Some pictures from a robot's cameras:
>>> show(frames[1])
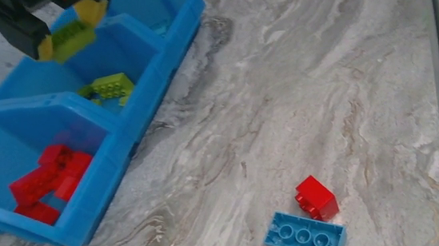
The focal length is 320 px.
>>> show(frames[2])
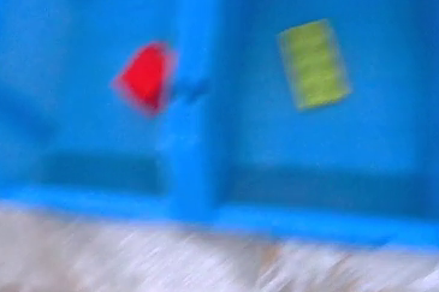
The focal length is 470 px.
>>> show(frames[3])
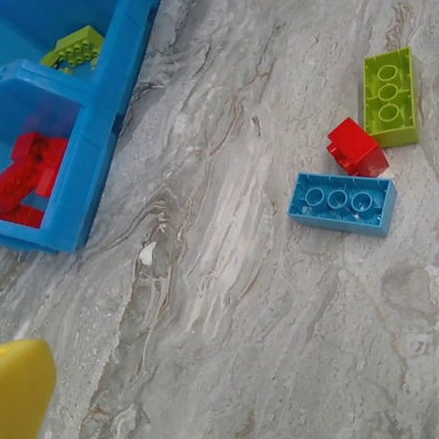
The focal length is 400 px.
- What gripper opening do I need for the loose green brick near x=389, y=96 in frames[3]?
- Something like 3.4 centimeters.
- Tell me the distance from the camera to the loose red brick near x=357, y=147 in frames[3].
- Looks like 25.1 centimeters.
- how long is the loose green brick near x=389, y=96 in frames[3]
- Roughly 6.7 centimeters.
